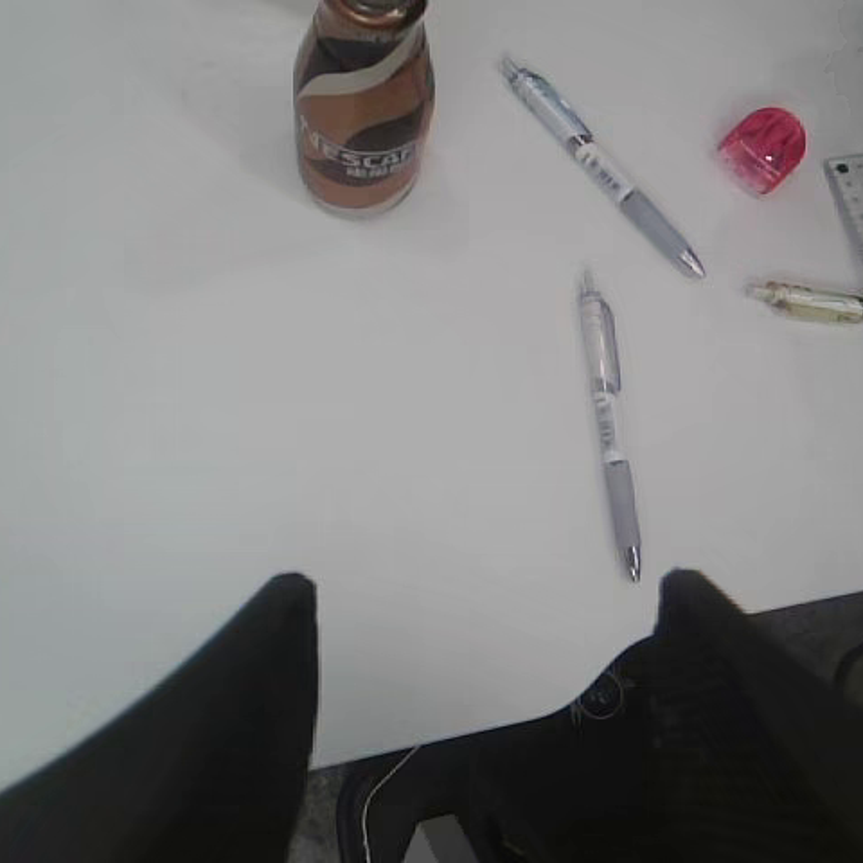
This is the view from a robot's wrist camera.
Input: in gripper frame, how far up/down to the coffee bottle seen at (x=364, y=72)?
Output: 0.069 metres up
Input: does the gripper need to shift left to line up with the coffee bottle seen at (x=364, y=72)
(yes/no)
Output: Yes
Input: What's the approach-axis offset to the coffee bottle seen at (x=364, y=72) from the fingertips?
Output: Approximately 0.239 metres
